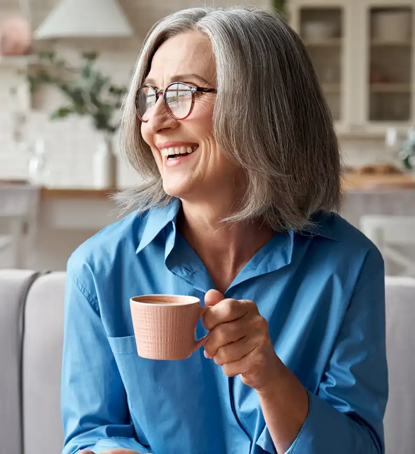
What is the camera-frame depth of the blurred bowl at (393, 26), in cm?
549.6
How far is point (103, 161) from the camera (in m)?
3.367
